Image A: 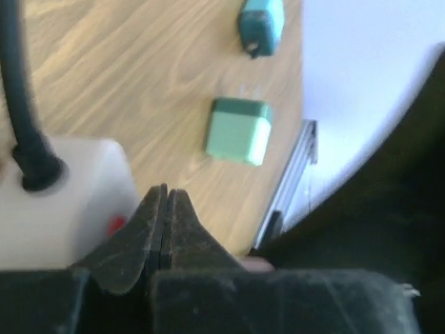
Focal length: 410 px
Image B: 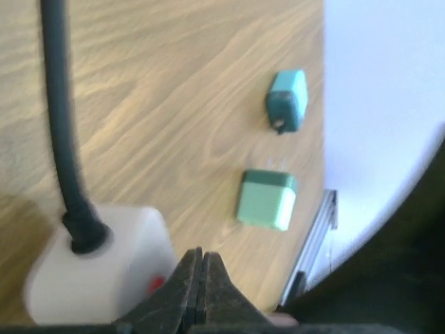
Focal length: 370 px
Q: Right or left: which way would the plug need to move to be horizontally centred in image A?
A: right
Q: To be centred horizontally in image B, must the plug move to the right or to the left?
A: right
